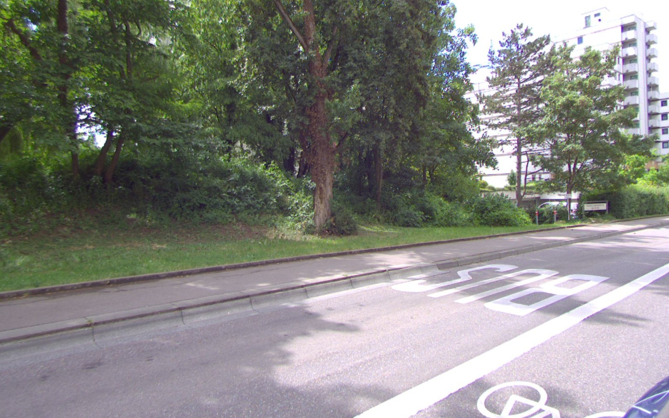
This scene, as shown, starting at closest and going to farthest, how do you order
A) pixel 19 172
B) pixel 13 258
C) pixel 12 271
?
pixel 12 271, pixel 13 258, pixel 19 172

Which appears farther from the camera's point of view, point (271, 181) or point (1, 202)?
point (271, 181)

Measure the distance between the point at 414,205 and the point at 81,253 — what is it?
48.0 feet

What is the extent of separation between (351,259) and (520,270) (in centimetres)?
331

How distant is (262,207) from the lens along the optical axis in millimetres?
14699

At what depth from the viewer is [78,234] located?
1015 cm

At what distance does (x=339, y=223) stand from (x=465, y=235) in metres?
3.96

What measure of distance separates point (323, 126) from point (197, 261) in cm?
655

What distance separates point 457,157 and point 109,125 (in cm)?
1799

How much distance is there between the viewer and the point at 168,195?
43.9 ft

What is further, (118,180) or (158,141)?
(118,180)

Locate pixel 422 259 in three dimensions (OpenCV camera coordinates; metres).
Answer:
(1.84, 1.01, 9.34)

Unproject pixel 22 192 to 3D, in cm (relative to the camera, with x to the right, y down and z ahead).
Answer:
(-856, -42, 1120)

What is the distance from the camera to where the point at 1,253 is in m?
8.58

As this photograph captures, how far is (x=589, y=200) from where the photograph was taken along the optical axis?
28.0 meters

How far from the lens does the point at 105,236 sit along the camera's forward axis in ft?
34.1

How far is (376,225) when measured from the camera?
17477 millimetres

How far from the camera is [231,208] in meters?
14.0

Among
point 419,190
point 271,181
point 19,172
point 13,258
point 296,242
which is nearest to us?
point 13,258

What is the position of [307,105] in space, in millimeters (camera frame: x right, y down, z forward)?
(-836, -3046, 13124)

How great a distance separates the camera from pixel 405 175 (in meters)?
21.2

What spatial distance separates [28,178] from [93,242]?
4.08m

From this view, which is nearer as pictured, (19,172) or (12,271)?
(12,271)
